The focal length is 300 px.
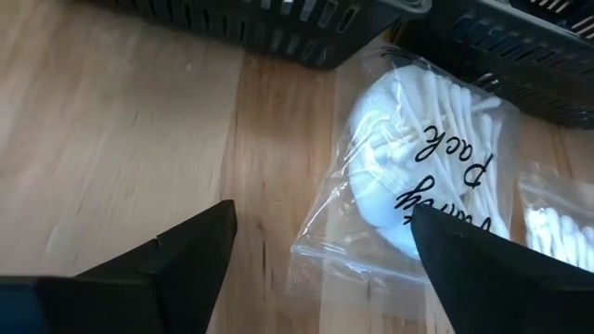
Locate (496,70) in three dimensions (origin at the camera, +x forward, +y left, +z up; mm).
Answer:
(134, -89, 44)

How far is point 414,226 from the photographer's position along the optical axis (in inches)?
4.13

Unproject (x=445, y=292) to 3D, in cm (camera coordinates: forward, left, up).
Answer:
(8.7, -4.3, -3.6)

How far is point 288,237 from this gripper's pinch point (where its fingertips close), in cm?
1.5

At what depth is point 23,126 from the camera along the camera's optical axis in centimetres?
9.7

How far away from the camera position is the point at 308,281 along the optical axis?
0.351ft

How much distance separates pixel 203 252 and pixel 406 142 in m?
0.075

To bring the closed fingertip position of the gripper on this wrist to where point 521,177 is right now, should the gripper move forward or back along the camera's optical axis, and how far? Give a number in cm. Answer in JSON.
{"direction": "forward", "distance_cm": 3.8}

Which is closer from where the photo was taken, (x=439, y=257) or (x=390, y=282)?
(x=439, y=257)

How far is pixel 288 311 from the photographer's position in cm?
10.3

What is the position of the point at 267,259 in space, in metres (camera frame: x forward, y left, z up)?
(0.106, 0.011, -0.032)

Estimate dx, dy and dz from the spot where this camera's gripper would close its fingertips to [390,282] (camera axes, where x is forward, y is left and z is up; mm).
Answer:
(4, -25, -24)

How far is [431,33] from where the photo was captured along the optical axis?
0.393 ft

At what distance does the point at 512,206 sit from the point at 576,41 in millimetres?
71

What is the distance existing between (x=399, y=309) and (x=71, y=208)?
11.9 cm

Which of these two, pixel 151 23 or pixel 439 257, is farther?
pixel 151 23

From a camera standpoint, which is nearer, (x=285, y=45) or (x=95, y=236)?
(x=95, y=236)

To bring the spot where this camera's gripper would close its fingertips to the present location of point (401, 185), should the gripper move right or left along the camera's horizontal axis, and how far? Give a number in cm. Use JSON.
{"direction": "right", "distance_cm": 2.5}

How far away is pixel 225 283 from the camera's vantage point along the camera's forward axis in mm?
100

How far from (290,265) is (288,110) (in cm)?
6.1

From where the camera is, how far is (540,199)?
0.145 metres

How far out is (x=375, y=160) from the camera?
10.3 cm

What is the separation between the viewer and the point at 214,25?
11.6cm

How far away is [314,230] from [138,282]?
0.065 metres

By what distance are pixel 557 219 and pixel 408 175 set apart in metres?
0.079
